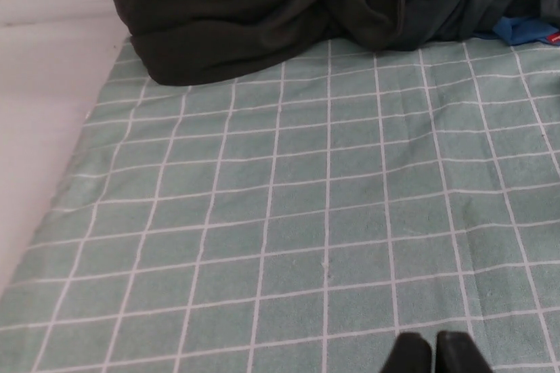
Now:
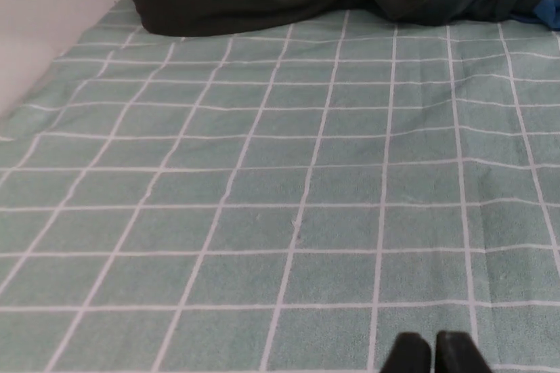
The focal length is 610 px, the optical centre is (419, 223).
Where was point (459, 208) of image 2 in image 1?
[450, 236]
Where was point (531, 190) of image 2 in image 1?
[504, 213]
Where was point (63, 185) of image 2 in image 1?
[130, 249]
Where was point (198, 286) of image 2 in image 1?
[261, 327]
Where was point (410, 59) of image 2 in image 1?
[392, 91]
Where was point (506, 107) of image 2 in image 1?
[478, 134]
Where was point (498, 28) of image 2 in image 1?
[464, 48]
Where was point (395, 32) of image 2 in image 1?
[375, 62]
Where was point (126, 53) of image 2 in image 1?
[144, 110]
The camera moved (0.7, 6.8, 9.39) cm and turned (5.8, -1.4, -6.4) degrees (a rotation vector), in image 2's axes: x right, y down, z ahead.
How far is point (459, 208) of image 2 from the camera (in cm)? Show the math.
Same point in image 1: (450, 236)
Lens distortion: small
Without the rotation = (450, 236) rotated by (-5.8, 1.4, 6.4) degrees = (460, 302)
Shift in y = 302 - 208 = 94 px
Pixels from centre = 302 - 223 = 79 px
Depth = (focal length * move down - pixels from centre * move ahead) / shift = (610 * 6.8 - 79 * 9.39) / 94 = (4148 - 741.81) / 94 = 3406.19 / 94 = 36.2 cm
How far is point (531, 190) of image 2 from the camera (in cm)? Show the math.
Same point in image 1: (504, 213)
Lens distortion: small
Without the rotation = (504, 213) rotated by (-5.8, 1.4, 6.4) degrees = (517, 285)
Shift in y = 285 - 190 = 95 px
Pixels from centre = 285 - 223 = 62 px
Depth = (focal length * move down - pixels from centre * move ahead) / shift = (610 * 6.8 - 62 * 9.39) / 95 = (4148 - 582.18) / 95 = 3565.82 / 95 = 37.5 cm
